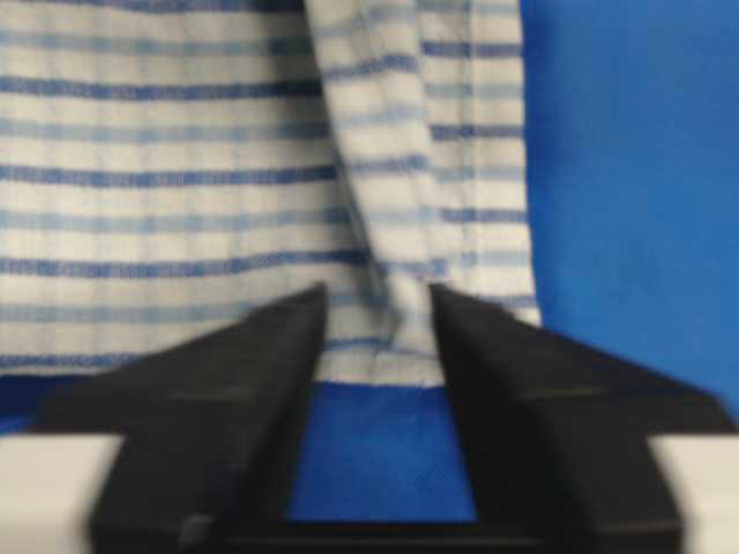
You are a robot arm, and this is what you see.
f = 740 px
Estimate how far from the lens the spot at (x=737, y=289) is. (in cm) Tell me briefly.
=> It's roughly 23.5 cm from the lens.
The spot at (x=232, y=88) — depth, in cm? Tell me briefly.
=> It's roughly 22.9 cm from the lens.
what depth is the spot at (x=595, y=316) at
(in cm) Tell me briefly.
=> About 22.9 cm from the camera.
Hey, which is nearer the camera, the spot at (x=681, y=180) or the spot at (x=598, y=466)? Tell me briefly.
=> The spot at (x=598, y=466).
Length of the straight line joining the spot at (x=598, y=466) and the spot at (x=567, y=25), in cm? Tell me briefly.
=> Around 21.2 cm, point to point.
